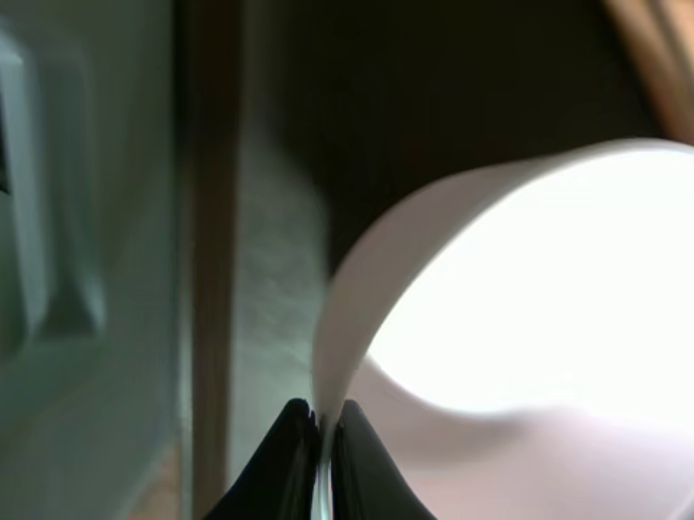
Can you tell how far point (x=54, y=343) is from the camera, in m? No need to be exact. I'd say 0.09 metres.
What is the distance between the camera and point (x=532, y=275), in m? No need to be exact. About 0.12 metres from the camera.
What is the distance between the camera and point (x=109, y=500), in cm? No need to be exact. It's about 11 centimetres away.
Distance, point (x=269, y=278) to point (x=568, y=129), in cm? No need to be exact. My estimate is 10 centimetres.
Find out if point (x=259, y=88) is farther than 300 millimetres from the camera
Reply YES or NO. NO.
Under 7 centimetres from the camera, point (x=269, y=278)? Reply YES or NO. NO.
